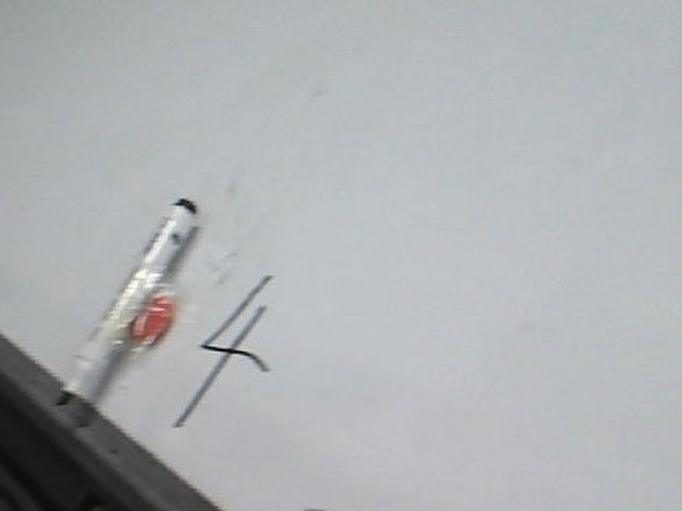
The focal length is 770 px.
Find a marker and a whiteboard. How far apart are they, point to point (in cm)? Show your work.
Marker: pixel (109, 339), depth ≈ 42.2 cm
Whiteboard: pixel (515, 214), depth ≈ 33.2 cm
Gap in the image plane ≈ 20.1 cm
Depth gap = 42.2 - 33.2 = 9.0 cm
Straight-line distance = √(gap in the image plane² + depth gap²) = √(20.1² + 9.0²) = 22.0 cm
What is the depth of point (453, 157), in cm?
36.5
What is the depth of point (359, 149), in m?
0.401
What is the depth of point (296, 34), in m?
0.476
